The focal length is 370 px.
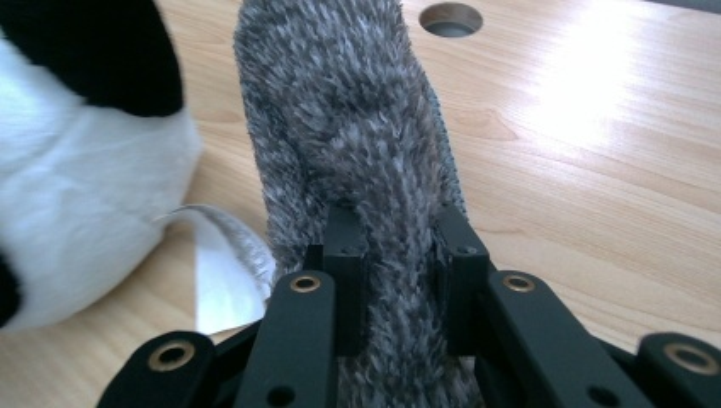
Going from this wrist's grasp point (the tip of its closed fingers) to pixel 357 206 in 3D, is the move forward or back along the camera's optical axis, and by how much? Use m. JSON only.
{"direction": "back", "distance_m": 0.022}

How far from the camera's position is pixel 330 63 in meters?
0.09

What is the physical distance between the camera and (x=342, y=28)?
90 millimetres

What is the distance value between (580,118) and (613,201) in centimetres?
6.1

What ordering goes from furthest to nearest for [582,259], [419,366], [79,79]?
1. [582,259]
2. [79,79]
3. [419,366]

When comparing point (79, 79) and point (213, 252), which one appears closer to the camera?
point (79, 79)

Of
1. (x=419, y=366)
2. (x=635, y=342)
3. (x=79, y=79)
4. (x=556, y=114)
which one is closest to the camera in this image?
(x=419, y=366)

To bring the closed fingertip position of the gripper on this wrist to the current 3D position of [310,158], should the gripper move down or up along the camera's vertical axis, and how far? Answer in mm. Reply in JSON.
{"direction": "up", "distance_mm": 20}

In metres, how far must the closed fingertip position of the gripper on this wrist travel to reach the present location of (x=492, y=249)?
0.09

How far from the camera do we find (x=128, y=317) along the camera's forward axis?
172mm

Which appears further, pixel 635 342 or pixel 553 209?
pixel 553 209

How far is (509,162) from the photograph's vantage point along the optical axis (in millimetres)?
210

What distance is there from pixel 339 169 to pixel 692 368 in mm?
73

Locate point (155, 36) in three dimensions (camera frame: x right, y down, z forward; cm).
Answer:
(-8.1, -6.7, 14.6)

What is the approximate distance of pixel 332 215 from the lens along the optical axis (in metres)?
0.09

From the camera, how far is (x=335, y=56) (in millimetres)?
90

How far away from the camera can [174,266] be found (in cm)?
18.5

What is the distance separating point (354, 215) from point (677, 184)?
20.1cm

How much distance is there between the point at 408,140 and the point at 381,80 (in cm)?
1.6

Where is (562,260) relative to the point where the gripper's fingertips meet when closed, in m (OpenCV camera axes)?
(0.089, 0.019, 0.064)

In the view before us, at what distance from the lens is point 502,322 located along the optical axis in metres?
0.06

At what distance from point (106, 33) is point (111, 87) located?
0.02 meters

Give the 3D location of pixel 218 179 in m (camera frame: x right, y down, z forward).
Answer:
(-0.081, -0.015, 0.214)

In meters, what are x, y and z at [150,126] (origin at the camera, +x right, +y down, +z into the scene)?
(-0.089, -0.033, 0.156)

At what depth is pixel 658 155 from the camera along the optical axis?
0.681 ft

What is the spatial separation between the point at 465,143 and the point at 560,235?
0.240 feet
